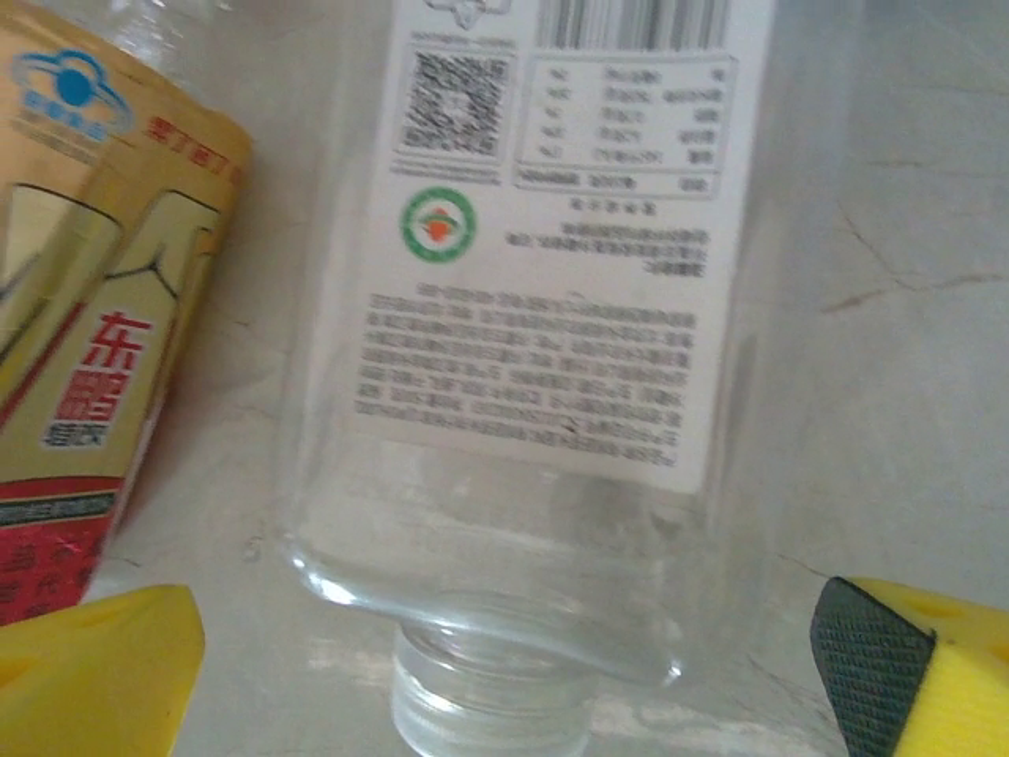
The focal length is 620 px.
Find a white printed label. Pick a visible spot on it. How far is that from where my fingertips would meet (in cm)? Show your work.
Where the fingertips would meet: at (506, 614), depth: about 9.3 cm
White printed label: at (565, 141), depth: about 9.9 cm
Forward = object depth - fingertip depth = 9.9 - 9.3 = 0.6 cm
Right of the fingertips: about 0.9 cm
Down from the fingertips: about -7.3 cm
Distance = sqrt(forward^2 + right^2 + down^2) = sqrt(0.6^2 + 0.9^2 + (-7.3)^2) = 7.4 cm
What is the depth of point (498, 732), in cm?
14.5
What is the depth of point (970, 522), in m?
0.128
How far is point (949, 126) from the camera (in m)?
0.131
